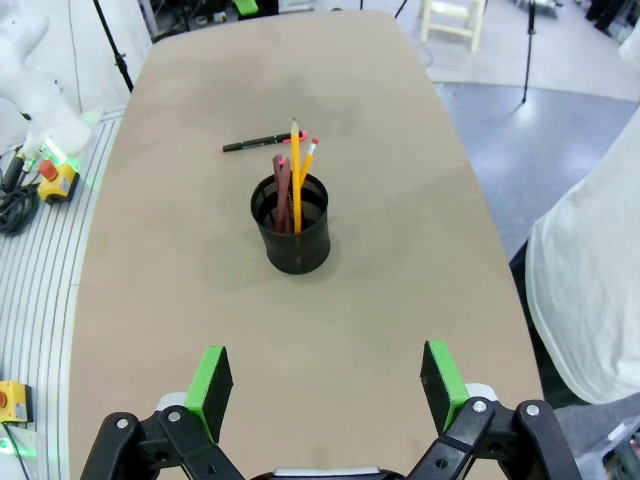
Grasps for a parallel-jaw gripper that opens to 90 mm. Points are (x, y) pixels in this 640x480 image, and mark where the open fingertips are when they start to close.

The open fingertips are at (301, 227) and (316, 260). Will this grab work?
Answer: Yes

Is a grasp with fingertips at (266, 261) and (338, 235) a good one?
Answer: No

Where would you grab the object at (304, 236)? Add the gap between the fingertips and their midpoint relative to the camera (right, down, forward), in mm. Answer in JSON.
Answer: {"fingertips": [[253, 246], [335, 235]], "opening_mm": 90, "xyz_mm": [-28, -9, 393]}

